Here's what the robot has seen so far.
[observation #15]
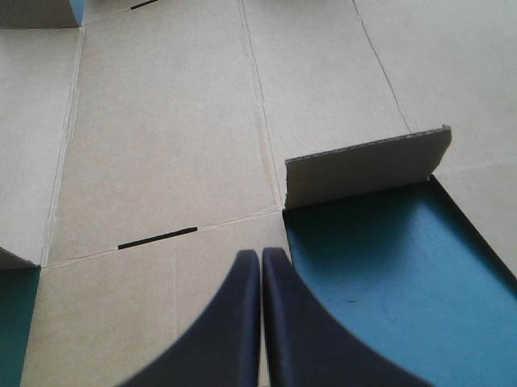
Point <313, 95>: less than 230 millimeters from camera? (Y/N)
N.

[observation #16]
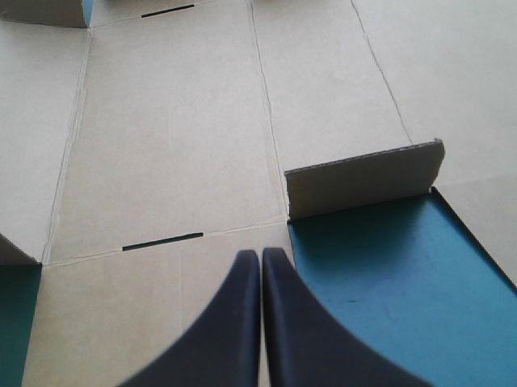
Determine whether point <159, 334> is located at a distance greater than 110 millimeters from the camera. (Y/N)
Y.

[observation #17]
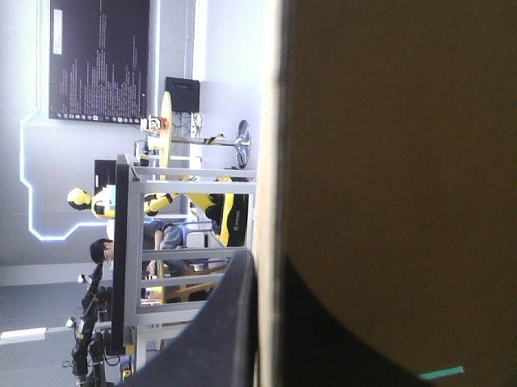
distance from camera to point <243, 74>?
4815 millimeters.

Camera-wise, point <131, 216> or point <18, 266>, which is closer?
Point <131, 216>.

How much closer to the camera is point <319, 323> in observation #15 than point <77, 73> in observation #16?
318 millimeters.

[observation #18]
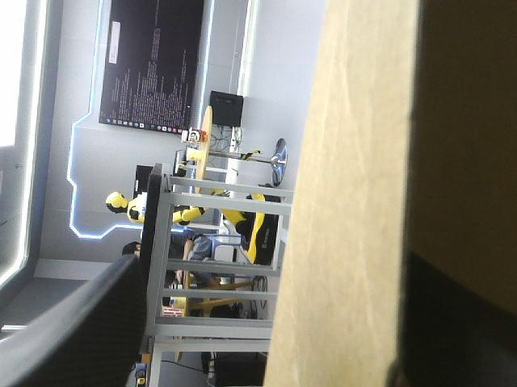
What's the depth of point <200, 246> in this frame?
5612 millimeters.

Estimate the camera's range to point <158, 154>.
6614 millimeters.

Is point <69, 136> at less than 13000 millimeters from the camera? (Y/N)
Y.

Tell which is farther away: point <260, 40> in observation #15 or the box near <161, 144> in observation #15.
Point <260, 40> in observation #15.

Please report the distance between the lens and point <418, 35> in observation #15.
362 millimeters.

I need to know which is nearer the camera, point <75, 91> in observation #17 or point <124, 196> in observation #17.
Point <124, 196> in observation #17.

